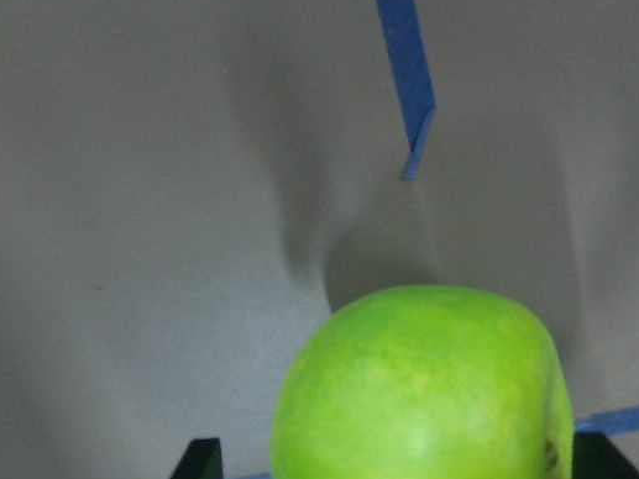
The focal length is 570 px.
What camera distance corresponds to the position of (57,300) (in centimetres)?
19.8

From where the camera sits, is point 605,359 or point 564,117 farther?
point 605,359

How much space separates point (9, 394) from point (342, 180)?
147mm

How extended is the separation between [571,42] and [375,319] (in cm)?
9.1

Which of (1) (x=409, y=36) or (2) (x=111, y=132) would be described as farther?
(2) (x=111, y=132)

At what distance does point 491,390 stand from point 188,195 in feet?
0.351

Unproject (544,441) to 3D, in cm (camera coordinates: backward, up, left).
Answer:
(-12.4, -4.5, -5.0)

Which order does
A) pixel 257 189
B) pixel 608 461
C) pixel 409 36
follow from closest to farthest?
pixel 608 461, pixel 409 36, pixel 257 189

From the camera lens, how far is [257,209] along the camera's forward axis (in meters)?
0.178

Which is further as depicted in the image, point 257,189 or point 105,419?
point 105,419

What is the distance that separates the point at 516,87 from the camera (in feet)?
0.512

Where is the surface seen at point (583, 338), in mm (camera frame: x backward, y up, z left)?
(-178, -32, -84)

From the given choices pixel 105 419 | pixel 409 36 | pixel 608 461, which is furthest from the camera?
pixel 105 419

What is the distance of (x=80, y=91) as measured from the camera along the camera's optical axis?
0.173 m

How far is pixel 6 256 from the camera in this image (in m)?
0.195

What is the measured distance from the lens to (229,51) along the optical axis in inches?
6.43

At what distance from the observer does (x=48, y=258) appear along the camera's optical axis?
193 millimetres

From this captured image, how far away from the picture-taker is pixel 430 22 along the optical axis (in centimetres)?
15.4

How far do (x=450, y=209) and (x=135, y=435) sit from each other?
140 millimetres

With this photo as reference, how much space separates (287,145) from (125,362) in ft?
0.318

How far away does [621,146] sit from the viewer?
0.517 ft

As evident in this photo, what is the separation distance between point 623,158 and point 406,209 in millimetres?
63

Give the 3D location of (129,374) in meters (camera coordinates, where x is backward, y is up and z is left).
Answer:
(-0.205, -0.047, 0.066)
